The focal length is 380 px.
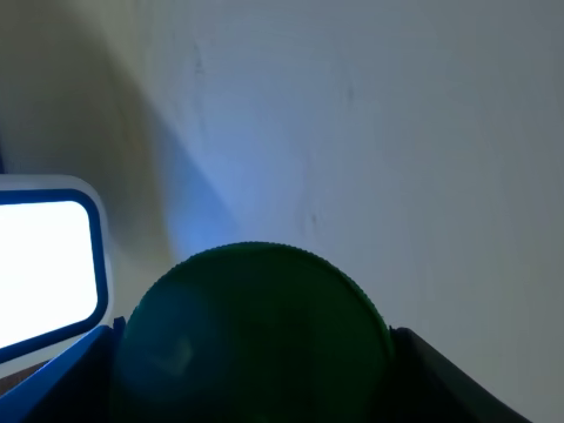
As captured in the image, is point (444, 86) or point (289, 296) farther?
point (444, 86)

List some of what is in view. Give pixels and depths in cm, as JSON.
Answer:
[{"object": "jar", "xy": [250, 335], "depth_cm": 7.6}]

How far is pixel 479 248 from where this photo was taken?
20.9 cm

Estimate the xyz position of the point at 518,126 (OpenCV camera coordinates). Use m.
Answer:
(0.115, -0.042, 0.196)

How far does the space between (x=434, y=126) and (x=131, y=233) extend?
19.0cm

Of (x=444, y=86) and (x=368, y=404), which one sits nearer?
(x=368, y=404)

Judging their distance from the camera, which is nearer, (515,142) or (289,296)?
(289,296)

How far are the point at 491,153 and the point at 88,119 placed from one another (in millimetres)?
232

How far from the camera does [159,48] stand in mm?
217

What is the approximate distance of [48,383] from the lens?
0.063m

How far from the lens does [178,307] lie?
0.076m

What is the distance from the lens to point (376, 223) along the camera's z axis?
0.216 metres

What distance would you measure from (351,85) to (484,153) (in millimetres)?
75

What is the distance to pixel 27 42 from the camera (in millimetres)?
229

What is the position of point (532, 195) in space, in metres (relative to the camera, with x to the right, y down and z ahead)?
(0.125, -0.008, 0.201)

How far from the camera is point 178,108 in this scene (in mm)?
222

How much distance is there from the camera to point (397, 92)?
0.664ft

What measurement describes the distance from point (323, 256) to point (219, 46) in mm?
134
